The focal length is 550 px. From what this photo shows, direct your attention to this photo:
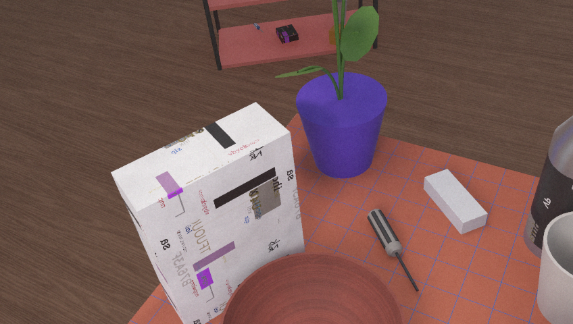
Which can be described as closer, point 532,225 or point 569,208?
point 569,208

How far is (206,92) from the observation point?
211.9 cm

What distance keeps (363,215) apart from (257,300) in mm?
182

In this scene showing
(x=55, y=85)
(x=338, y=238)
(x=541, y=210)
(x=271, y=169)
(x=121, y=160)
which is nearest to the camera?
(x=271, y=169)

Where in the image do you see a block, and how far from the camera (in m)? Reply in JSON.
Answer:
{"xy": [455, 201], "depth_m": 0.655}

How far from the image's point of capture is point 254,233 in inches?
21.94

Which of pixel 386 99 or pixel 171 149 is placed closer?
pixel 171 149

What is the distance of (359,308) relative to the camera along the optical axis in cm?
56.9

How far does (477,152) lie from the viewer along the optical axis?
173.7 cm

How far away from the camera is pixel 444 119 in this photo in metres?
1.867

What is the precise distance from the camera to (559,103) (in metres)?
1.869

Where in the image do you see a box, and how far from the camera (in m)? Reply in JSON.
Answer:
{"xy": [215, 208], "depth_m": 0.504}

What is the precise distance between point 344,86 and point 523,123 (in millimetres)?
1311

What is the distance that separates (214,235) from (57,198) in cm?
142.3

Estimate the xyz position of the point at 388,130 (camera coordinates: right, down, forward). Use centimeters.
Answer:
(34.2, -10.6, 185.6)

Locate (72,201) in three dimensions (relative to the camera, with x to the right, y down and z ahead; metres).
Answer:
(-0.683, 0.126, 1.760)

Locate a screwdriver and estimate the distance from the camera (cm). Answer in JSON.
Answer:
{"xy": [388, 238], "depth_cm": 62.7}

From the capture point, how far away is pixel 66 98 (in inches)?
86.13

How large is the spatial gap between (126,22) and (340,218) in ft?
7.235

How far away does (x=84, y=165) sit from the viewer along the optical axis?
1.880 metres
